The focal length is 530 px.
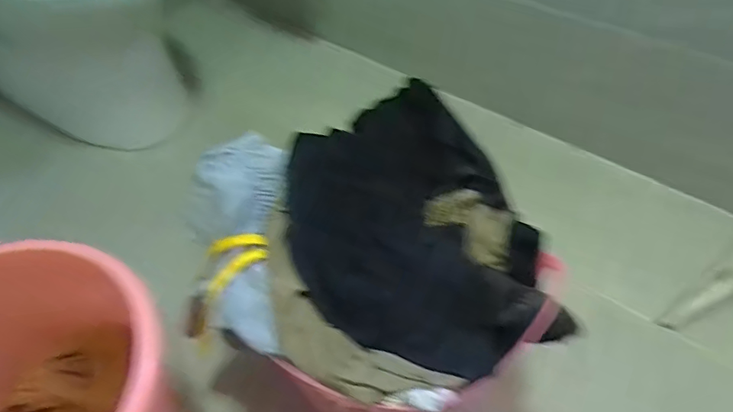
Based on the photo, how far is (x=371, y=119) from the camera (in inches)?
28.98

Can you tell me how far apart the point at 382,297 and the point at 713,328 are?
58.9cm

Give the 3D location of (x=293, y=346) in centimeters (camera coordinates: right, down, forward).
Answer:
(-7.7, 14.8, 55.3)

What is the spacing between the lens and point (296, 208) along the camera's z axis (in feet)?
2.03

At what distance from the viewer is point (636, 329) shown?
856 millimetres

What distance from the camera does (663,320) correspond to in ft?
2.79

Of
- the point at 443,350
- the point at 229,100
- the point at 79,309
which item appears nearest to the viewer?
the point at 443,350

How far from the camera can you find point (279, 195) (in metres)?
0.63

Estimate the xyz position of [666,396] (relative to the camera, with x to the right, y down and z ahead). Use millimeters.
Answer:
(472, 300, 829)

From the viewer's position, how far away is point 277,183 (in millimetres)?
641

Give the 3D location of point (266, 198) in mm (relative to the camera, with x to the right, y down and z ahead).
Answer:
(-118, -9, 621)

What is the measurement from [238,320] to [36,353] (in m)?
0.34

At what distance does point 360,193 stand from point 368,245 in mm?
73

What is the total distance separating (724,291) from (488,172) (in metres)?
0.49

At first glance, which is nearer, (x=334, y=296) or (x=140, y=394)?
(x=140, y=394)

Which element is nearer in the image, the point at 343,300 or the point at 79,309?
the point at 343,300

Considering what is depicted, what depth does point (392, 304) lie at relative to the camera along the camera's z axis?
0.58 metres

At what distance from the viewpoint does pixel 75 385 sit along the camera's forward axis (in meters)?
0.65

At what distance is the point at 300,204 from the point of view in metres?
0.62

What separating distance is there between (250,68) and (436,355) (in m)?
0.95

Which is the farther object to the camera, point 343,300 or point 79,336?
point 79,336

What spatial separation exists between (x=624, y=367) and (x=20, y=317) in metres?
0.88

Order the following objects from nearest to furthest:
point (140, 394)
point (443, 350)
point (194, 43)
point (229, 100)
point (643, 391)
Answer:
1. point (140, 394)
2. point (443, 350)
3. point (643, 391)
4. point (229, 100)
5. point (194, 43)
